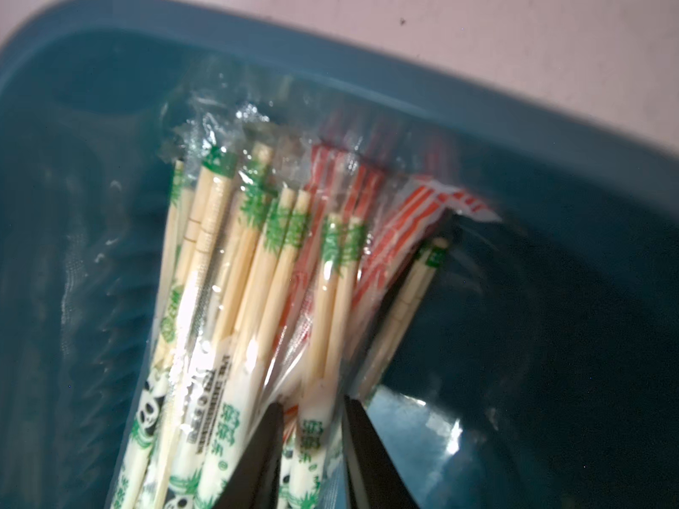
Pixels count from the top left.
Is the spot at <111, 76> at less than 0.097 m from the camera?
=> yes
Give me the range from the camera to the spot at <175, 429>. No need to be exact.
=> roughly 0.10 m
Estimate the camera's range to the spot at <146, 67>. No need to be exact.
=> roughly 0.06 m
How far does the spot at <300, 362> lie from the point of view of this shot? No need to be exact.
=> roughly 0.10 m
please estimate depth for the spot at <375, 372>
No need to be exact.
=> roughly 0.11 m
